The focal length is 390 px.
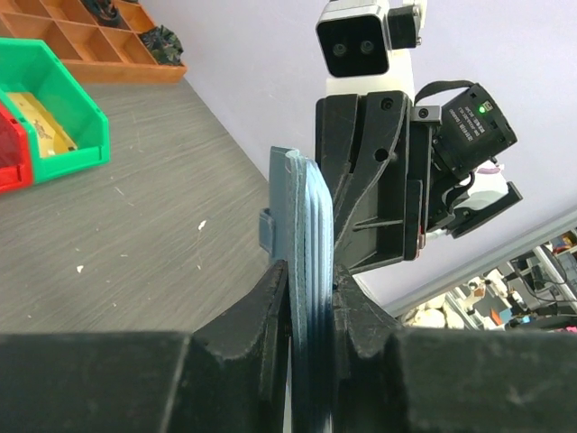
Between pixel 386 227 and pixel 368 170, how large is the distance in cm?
4.0

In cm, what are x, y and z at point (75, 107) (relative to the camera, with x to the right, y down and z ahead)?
(-30.4, -15.6, 57.5)

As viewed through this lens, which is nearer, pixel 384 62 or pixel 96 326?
pixel 384 62

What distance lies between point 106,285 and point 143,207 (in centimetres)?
15.6

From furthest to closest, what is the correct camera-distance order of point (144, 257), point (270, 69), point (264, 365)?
point (270, 69) → point (144, 257) → point (264, 365)

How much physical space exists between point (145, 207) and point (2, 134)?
0.213 metres

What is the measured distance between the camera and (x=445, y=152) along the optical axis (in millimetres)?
288

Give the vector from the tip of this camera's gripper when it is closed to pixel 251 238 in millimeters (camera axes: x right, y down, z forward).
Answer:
(-80, 25, 636)

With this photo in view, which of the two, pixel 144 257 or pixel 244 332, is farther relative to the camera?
pixel 144 257

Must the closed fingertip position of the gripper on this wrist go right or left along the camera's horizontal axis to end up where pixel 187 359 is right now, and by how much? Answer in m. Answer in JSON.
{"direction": "left", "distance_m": 0.017}

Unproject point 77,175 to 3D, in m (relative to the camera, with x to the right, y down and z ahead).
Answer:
(-0.305, -0.059, 0.580)

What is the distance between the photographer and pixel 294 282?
102mm

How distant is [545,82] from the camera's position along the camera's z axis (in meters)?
0.692

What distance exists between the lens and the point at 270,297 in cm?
10.2

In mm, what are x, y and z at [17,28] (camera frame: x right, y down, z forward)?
(-412, -287, 617)

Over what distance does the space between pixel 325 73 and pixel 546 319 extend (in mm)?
1139

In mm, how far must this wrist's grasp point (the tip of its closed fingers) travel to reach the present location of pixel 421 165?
125

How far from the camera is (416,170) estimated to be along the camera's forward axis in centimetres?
23.7

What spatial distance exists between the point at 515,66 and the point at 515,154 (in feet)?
0.552

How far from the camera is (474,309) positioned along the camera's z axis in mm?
1411

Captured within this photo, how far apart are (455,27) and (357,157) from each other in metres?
0.649

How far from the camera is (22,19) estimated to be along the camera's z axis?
616 millimetres

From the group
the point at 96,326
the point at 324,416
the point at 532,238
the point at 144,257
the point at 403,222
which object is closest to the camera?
the point at 324,416

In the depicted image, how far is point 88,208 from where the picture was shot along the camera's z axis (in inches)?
22.19

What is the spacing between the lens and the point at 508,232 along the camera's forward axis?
805mm

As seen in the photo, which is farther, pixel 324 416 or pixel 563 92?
pixel 563 92

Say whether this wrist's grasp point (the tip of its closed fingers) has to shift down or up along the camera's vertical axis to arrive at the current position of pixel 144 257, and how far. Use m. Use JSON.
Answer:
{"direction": "down", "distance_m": 0.042}
